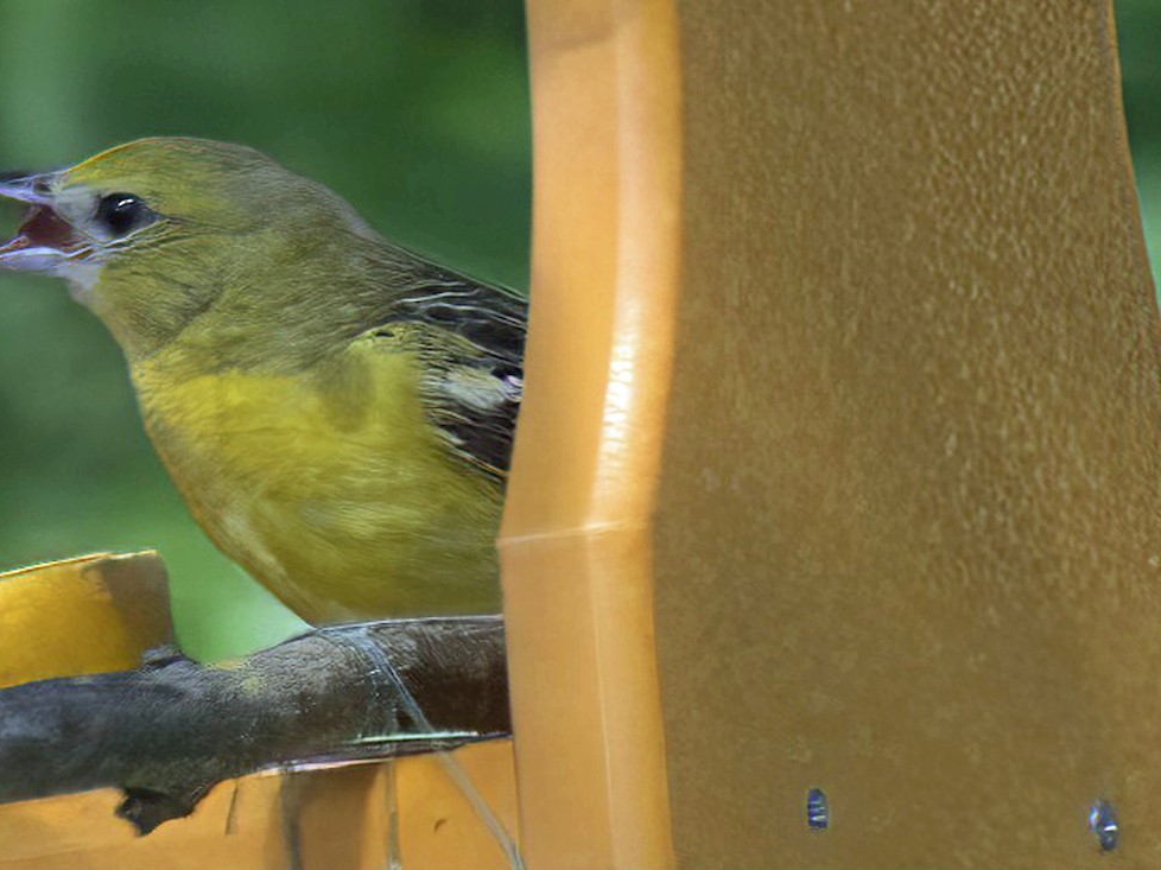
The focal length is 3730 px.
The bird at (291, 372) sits 435 millimeters from the camera.
